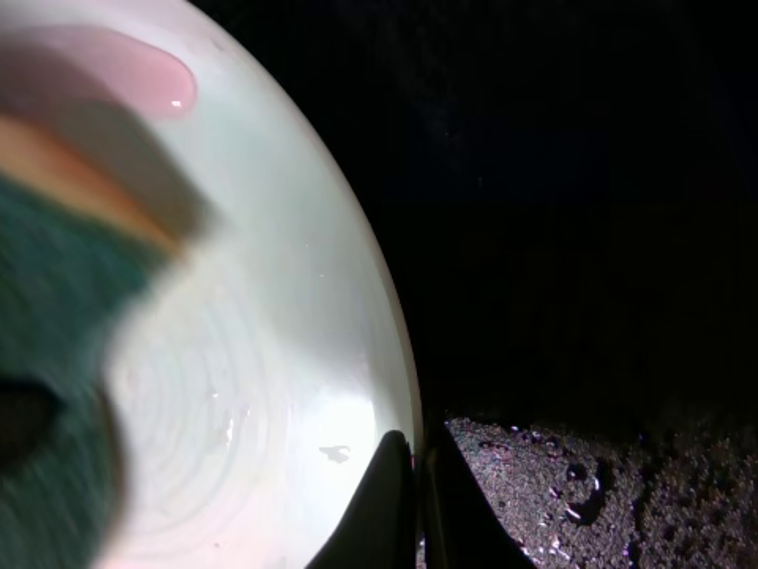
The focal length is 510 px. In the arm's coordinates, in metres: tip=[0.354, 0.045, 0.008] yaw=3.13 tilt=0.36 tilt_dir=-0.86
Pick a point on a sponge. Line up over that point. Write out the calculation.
Sponge: at (33, 247)
Going straight down, the gripper lands at: (418, 438)
Gap right in the picture ≈ -0.096 m
Gap up in the picture ≈ 0.038 m
Picture right, in the arm's axes = (cos(yaw), sin(yaw)) = (cos(3.13), sin(3.13)) = (-1.000, 0.012)
Picture up, in the arm's axes = (-sin(yaw), cos(yaw)) = (-0.012, -1.000)
Move = gap right · picture right + gap up · picture up = -0.096 · (-1.000, 0.012) + 0.038 · (-0.012, -1.000) = (0.096, -0.039) m
New position = tip + move = (0.354, 0.045) + (0.096, -0.039) = (0.450, 0.006) m
Distance to move = √(0.096² + (-0.039)²) = 0.104 m
Already lined up (within 0.02 m)? 0.104 ≥ 0.02, so no
